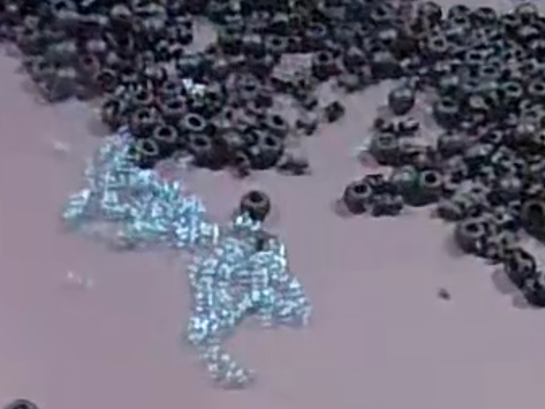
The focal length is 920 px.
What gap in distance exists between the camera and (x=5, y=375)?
1.334ft

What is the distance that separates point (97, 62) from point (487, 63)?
0.23 m

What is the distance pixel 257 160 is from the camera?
1.606ft

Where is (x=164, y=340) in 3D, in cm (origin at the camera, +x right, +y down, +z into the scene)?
(-4.9, 6.1, 41.7)

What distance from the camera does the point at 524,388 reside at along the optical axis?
413 mm

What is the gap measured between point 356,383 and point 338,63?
21.2 cm

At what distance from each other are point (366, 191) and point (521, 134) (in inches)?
3.93

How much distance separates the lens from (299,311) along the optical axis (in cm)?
43.0

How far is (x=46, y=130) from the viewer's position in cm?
49.5

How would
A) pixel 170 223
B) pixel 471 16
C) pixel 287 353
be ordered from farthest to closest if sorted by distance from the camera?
pixel 471 16
pixel 170 223
pixel 287 353

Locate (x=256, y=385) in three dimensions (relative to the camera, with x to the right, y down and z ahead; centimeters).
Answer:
(-0.7, 8.0, 40.4)

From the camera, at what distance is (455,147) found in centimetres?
50.0

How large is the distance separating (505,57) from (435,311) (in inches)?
7.65

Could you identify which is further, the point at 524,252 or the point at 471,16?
the point at 471,16

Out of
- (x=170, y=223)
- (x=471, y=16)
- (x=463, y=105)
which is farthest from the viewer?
(x=471, y=16)

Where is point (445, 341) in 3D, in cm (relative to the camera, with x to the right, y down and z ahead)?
(8.1, 6.4, 42.7)

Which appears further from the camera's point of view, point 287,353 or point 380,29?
point 380,29

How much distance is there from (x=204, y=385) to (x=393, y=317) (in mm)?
96

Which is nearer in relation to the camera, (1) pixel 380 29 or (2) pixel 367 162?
(2) pixel 367 162

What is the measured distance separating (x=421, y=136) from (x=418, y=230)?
0.213ft

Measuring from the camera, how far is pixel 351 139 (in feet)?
1.66

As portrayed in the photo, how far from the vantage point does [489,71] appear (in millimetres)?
540

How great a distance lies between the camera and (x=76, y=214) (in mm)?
460
